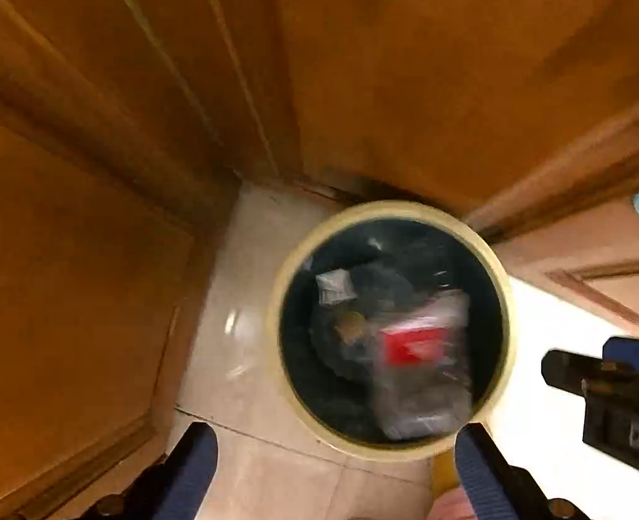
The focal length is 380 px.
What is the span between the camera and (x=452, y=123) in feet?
0.719

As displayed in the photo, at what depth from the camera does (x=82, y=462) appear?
0.269 meters

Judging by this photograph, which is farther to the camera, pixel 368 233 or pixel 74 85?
pixel 368 233

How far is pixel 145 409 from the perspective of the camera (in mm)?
415

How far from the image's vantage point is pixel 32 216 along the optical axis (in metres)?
0.169

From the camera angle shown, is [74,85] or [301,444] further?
[301,444]

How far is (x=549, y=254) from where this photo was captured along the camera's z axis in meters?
0.339

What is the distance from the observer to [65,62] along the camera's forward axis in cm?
14.7

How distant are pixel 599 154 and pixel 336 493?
1.832ft

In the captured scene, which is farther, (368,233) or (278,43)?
(368,233)

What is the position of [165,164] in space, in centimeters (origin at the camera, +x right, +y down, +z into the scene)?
(-13.2, -8.6, 30.9)

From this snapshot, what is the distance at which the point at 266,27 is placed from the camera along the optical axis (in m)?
0.189

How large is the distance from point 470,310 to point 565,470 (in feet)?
1.341

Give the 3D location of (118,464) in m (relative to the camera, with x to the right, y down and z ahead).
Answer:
(-0.234, 0.220, 0.349)

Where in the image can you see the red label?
[412, 347]

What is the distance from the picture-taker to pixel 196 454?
3.57 inches

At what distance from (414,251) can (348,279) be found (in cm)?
8.6

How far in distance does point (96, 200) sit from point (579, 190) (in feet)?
1.048
